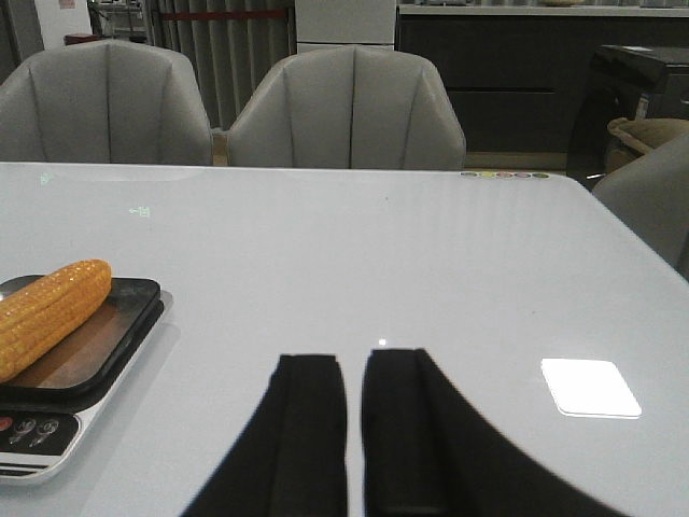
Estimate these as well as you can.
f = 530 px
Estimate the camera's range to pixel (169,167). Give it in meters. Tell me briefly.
In this image, the depth of pixel (169,167) is roughly 0.878 meters.
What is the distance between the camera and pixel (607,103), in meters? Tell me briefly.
The camera sees pixel (607,103) at a depth of 1.812 meters.
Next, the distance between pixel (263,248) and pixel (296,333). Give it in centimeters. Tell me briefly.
The segment joining pixel (263,248) and pixel (296,333) has a length of 17.7 centimeters.
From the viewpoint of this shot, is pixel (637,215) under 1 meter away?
yes
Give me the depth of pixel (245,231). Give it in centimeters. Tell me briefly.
The distance from the camera to pixel (245,231) is 65.0 centimeters.
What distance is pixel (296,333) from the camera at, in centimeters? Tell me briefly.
Pixel (296,333) lies at roughly 45.4 centimeters from the camera.
